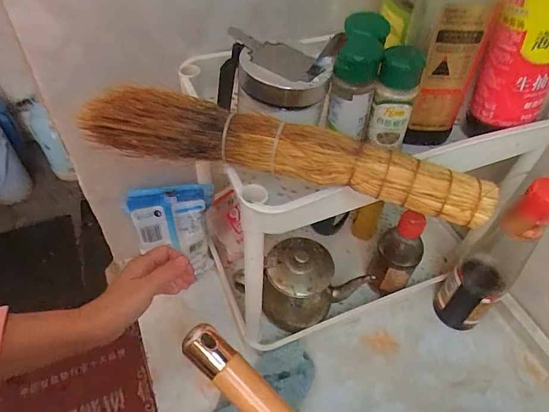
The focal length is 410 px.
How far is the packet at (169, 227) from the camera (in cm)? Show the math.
Edge pixels: (196, 183), (196, 276)
Physical size parallel to the image plane: about 12.5 cm
Size in the image = 276 - 183 = 93 px
Distance = focal length * physical size / size in the image = 410 * 12.5 / 93 = 55.1 cm
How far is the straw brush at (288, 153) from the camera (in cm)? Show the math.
Edge pixels: (81, 108), (498, 196)
Physical size parallel to the image plane: about 31.6 cm
Size in the image = sqrt((498 - 81)^2 + (196 - 108)^2) = 426 px
Distance = focal length * physical size / size in the image = 410 * 31.6 / 426 = 30.4 cm
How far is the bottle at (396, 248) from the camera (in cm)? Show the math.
Edge pixels: (414, 211), (382, 296)
Physical size parallel to the image plane: about 12.1 cm
Size in the image = sqrt((414 - 382)^2 + (296 - 211)^2) = 91 px
Distance = focal length * physical size / size in the image = 410 * 12.1 / 91 = 54.5 cm
